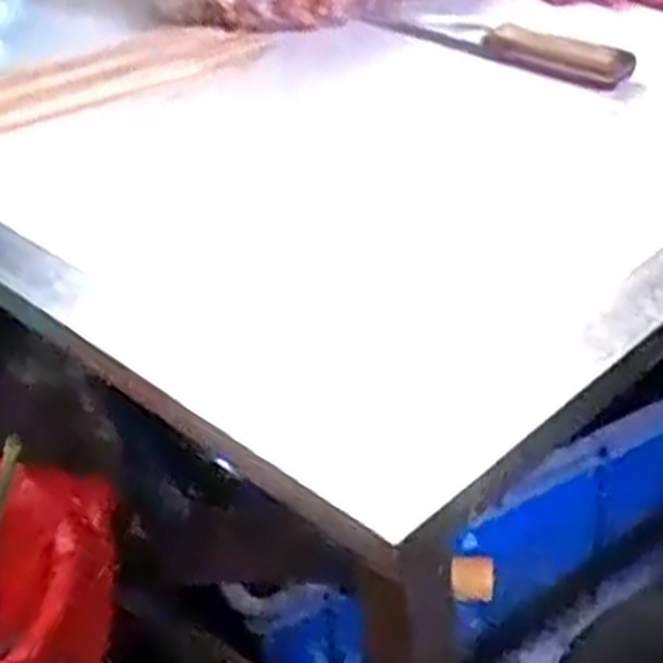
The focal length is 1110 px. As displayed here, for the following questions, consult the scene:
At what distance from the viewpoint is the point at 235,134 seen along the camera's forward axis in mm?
939

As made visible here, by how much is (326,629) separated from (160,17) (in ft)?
1.672

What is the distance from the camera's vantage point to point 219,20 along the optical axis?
0.895 m

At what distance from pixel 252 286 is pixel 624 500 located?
0.384 m

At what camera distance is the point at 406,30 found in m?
0.858

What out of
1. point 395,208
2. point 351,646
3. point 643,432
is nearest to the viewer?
point 351,646

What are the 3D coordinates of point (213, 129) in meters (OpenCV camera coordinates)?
(-0.099, -0.170, 0.930)

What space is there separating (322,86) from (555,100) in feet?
0.686

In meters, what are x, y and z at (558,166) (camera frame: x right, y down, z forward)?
(0.177, -0.129, 0.876)

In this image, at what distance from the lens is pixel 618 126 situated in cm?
80.5

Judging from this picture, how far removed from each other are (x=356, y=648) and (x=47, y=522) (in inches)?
9.63

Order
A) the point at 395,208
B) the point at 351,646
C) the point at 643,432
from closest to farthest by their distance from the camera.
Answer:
the point at 351,646, the point at 643,432, the point at 395,208

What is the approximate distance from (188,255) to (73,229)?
0.108 metres

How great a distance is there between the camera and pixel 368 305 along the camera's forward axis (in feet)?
3.529

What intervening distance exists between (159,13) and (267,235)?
219 millimetres

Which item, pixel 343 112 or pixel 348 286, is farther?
pixel 348 286

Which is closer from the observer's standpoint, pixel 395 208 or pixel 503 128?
pixel 503 128

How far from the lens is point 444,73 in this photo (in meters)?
0.864

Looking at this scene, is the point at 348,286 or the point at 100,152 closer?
the point at 100,152

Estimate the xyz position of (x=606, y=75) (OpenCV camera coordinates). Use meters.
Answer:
(0.187, -0.175, 0.766)

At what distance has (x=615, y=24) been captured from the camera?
2.811 feet

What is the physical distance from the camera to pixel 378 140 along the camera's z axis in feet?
3.091

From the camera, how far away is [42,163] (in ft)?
3.115
